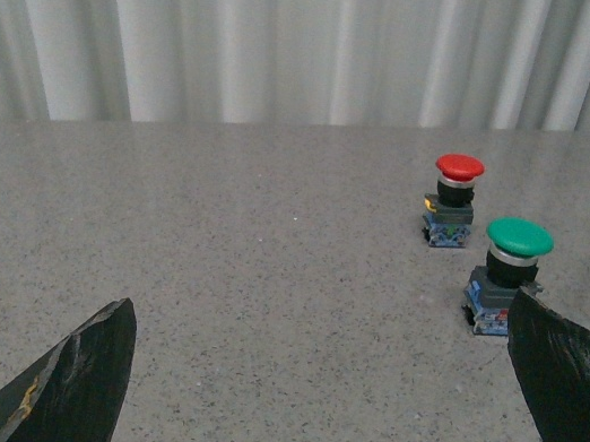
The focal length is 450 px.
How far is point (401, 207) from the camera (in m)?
0.460
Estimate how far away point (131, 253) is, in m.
0.383
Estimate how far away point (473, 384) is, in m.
0.268
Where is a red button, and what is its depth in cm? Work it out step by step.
Position in the image: (459, 167)
Edges: (439, 167), (484, 167)
Size in the image = 484 - 439 = 45 px
Real size: about 3.6 cm
Depth = focal length * real size / size in the image = 450 * 3.6 / 45 = 36.0 cm
